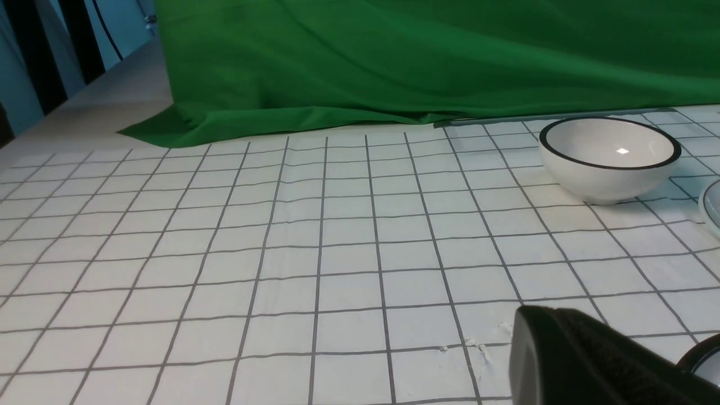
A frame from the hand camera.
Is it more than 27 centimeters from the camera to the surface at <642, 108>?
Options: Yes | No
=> Yes
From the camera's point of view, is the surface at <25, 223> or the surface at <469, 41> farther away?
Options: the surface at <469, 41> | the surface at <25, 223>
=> the surface at <469, 41>
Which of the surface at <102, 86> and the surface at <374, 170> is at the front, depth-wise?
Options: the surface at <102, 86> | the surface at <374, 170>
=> the surface at <374, 170>
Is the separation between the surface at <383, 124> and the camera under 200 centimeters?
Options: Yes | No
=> Yes
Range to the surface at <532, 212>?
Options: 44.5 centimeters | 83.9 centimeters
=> 44.5 centimeters
